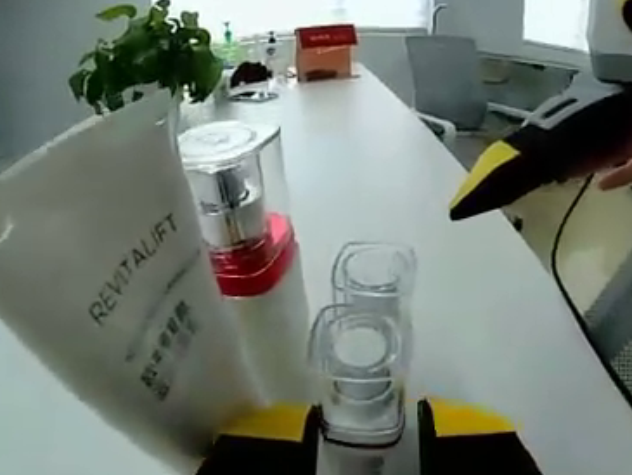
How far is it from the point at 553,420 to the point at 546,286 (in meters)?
0.13

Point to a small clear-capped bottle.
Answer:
[361,371]

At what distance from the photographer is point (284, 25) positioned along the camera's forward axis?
2022 millimetres

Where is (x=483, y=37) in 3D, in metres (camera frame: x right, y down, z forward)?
(1.077, -1.338, 1.978)

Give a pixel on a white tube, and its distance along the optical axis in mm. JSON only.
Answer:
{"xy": [118, 299], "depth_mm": 60}

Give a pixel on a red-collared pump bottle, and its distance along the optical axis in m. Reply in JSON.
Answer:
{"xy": [234, 210], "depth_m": 0.113}

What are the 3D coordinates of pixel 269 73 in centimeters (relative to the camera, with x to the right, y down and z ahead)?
(-19.4, -63.0, 131.5)

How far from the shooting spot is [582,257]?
58.51 inches

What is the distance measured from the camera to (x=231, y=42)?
1450 millimetres

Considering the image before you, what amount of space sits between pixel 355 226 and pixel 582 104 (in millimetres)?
256

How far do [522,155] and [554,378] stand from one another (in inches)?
6.04

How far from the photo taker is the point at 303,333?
0.15 m

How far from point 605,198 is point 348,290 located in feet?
8.86

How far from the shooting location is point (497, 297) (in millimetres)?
268

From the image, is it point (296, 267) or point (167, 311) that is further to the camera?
point (296, 267)

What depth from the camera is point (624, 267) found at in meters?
0.20

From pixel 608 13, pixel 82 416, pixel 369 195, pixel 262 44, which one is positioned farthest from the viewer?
pixel 262 44

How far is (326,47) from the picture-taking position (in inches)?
46.55

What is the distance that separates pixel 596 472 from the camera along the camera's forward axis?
131 mm

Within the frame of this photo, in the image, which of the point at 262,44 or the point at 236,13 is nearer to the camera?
the point at 262,44
